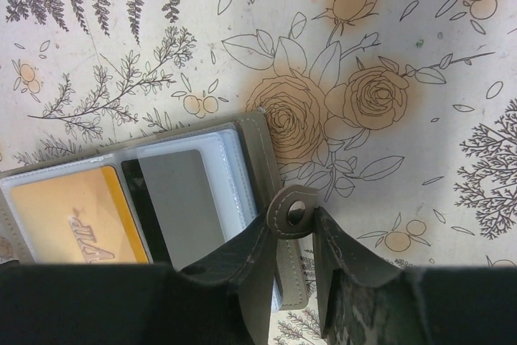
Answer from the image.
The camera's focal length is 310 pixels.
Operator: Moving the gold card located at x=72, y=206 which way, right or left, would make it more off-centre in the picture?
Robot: Left
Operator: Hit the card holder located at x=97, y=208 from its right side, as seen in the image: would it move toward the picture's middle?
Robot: No
